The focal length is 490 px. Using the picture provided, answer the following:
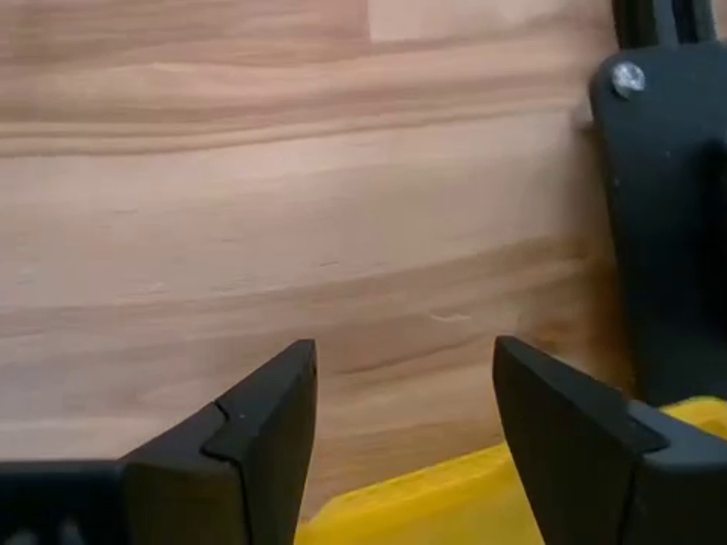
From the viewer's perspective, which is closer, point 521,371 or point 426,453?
point 521,371

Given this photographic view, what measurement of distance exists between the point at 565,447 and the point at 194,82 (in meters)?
0.16

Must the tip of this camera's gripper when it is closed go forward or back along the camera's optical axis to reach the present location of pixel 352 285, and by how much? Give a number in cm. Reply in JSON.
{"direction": "forward", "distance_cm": 5.8}

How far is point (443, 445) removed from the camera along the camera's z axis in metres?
0.16

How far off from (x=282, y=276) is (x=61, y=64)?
0.11 m

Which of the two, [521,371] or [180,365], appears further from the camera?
[180,365]

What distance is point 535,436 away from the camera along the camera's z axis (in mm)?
85

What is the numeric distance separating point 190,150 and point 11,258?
70mm

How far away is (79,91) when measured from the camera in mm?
170

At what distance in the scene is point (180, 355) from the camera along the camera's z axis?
6.46 inches

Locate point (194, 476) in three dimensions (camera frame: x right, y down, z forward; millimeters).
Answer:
(-16, 19, 45)

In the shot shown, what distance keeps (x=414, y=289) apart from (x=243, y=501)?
0.12 m

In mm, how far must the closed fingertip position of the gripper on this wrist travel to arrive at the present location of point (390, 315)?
58

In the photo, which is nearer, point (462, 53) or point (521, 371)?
point (521, 371)

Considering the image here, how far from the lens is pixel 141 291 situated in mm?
165

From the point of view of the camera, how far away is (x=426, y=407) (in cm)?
16.5

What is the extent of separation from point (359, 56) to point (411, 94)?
0.02m

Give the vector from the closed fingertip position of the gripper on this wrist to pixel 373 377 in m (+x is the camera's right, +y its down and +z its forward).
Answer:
(-0.008, 0.017, 0.056)

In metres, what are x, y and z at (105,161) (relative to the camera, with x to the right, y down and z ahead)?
(-0.089, -0.038, 0.168)

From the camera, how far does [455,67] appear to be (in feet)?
0.57

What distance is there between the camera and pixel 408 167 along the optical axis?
0.559 feet

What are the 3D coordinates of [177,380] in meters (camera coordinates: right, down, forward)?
(-0.062, 0.036, 0.163)

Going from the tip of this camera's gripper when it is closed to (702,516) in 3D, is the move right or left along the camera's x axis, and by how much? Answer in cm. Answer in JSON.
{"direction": "right", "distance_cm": 2.3}

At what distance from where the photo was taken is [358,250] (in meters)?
0.17

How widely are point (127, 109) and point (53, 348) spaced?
3.36 inches
